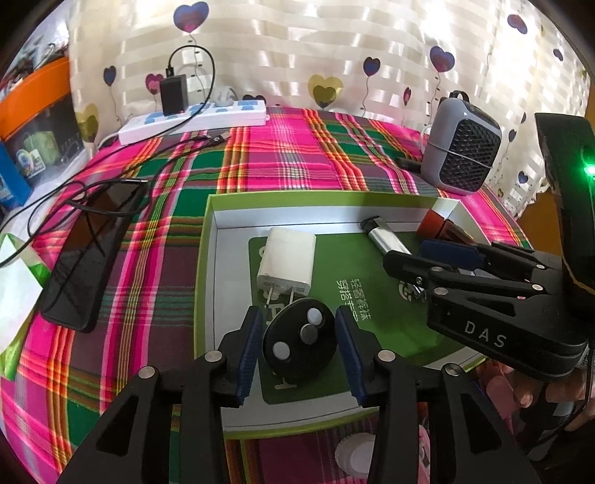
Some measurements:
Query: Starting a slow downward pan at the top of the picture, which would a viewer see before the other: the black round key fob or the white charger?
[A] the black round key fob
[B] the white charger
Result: [B]
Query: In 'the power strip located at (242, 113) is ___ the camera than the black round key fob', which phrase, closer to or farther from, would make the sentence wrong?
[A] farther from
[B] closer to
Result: [B]
